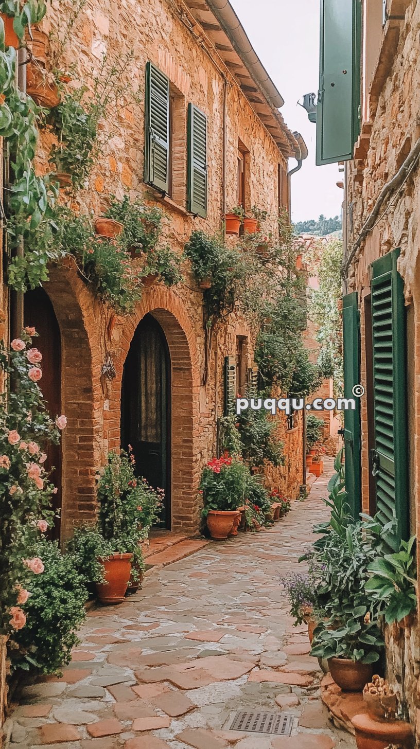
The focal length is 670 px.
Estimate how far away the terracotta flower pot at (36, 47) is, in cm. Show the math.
Opposite edges: (32, 28), (43, 67)
True span: about 28.2 cm
Span in the image = sqrt((43 - 32)^2 + (67 - 28)^2) = 41 px
Distance from the camera = focal length * true span / span in the image = 670 * 28.2 / 41 = 460.8 cm
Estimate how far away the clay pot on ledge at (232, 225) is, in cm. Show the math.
Opposite edges: (232, 213), (232, 235)
True span: about 32.6 cm
Span in the image = 235 - 213 = 22 px
Distance from the camera = focal length * true span / span in the image = 670 * 32.6 / 22 = 992.8 cm
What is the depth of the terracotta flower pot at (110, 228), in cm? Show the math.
Opposite edges: (94, 226), (123, 226)
True span: about 24.7 cm
Span in the image = 123 - 94 = 29 px
Distance from the camera = focal length * true span / span in the image = 670 * 24.7 / 29 = 570.7 cm
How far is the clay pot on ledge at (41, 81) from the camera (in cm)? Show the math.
Opposite edges: (27, 63), (56, 105)
True span: about 36.9 cm
Span in the image = sqrt((56 - 27)^2 + (105 - 63)^2) = 51 px
Distance from the camera = focal length * true span / span in the image = 670 * 36.9 / 51 = 484.8 cm
